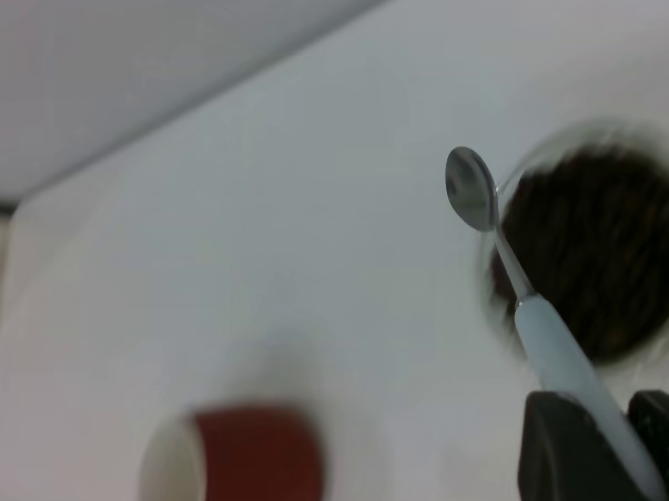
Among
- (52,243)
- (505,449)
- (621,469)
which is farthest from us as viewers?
(52,243)

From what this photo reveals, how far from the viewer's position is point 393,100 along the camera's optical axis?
16.89 inches

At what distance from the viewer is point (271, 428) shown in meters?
0.413

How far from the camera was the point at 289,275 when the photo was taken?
0.476 m

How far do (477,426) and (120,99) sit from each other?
0.440 meters

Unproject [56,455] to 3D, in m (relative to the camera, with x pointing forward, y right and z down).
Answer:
(0.712, -0.292, 0.215)

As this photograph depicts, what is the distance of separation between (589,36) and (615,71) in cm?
2.6

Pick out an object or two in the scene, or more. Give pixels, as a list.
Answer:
- pale-blue-handled steel spoon [535,323]

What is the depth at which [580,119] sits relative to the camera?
1.082ft

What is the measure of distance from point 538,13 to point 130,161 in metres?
0.464

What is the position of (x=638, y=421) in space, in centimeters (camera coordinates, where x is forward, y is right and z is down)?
(12.1, 5.4, 3.1)

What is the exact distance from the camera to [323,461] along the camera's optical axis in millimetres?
419

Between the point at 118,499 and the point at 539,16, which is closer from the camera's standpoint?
the point at 539,16

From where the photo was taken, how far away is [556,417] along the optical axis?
0.111 meters

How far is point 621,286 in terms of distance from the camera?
0.234 m

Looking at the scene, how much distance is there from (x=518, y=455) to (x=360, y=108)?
242 mm

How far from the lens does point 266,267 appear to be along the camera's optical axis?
1.628 ft

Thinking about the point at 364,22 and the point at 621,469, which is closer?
the point at 621,469
